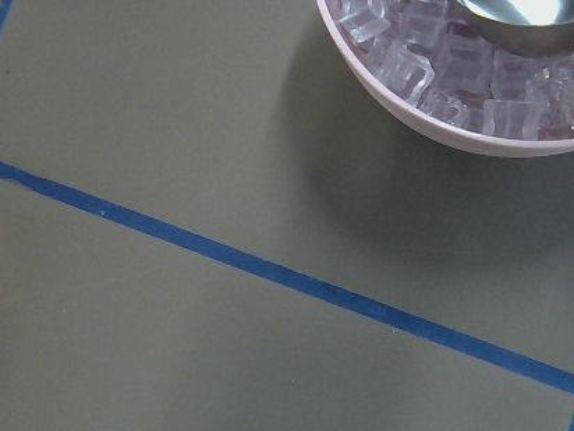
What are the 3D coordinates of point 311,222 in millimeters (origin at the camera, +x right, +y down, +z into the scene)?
(14, 4, 366)

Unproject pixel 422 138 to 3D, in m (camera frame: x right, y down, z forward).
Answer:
(0.078, -0.044, 0.368)

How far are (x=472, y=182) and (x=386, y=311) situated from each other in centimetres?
8.8

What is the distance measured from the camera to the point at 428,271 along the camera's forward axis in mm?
353

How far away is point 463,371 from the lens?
34.0 centimetres

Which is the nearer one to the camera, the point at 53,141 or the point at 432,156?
the point at 432,156

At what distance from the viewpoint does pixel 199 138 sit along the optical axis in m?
0.384

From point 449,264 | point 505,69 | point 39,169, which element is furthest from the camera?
point 39,169

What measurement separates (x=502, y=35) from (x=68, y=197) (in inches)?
10.06

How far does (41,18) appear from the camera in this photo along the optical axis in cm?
41.2

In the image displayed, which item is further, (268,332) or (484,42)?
(268,332)

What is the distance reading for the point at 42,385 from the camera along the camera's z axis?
0.367 metres

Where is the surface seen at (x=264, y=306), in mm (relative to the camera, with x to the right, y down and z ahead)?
(-13, 50, 360)

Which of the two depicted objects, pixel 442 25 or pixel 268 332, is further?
pixel 268 332

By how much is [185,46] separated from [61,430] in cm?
23.1

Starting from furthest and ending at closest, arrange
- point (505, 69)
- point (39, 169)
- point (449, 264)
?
point (39, 169) > point (449, 264) > point (505, 69)

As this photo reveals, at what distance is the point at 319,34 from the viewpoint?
0.388 m

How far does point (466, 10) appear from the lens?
288 mm

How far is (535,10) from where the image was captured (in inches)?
11.36

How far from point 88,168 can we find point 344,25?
17.2cm

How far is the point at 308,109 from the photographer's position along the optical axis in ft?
1.246

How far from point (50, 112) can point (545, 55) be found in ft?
0.925

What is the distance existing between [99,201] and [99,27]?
0.361ft
